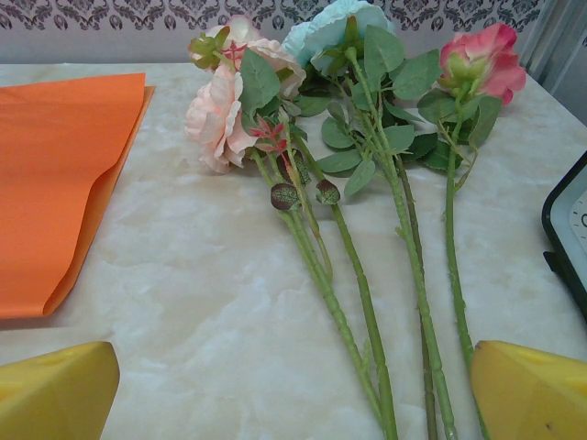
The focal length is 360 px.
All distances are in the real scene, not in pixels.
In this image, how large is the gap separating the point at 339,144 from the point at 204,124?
0.109 metres

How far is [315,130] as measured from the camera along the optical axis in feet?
1.065

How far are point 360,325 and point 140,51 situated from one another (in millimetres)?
400

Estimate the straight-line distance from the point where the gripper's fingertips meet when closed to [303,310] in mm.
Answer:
107

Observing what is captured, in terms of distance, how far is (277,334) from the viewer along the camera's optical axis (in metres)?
0.189

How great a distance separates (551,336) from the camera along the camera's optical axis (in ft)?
0.627

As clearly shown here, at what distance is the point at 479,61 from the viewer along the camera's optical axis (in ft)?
1.053

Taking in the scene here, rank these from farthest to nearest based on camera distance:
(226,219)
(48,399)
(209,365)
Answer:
(226,219)
(209,365)
(48,399)

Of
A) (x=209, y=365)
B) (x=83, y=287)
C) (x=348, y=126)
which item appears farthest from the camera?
(x=348, y=126)

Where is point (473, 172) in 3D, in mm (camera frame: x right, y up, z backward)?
(144, 41, -288)

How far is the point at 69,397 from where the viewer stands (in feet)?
0.244

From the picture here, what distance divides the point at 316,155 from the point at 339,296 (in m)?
0.134

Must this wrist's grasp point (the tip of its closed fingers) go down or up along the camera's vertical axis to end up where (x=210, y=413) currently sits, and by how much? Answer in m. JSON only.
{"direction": "down", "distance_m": 0.051}

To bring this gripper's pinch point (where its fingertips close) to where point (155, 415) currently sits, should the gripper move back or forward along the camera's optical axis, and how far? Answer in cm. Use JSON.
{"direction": "forward", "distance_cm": 6.8}

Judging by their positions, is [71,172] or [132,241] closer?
[132,241]

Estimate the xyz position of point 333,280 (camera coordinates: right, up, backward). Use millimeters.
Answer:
(24, -33, -214)

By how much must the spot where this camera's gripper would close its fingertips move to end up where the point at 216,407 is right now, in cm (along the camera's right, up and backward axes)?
(-3.6, -4.9, -7.1)

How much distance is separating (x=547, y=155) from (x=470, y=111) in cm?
7.8

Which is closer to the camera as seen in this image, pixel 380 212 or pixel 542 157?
pixel 380 212

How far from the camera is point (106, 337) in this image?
7.33 inches

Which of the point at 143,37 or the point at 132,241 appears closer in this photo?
the point at 132,241

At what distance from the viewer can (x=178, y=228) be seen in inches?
9.43

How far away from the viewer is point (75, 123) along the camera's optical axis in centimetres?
32.3

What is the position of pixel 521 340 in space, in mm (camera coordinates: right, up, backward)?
(121, -62, -189)

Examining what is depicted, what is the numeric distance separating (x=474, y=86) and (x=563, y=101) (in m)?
0.171

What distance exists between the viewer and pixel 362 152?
0.275 m

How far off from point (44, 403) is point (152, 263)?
0.157 meters
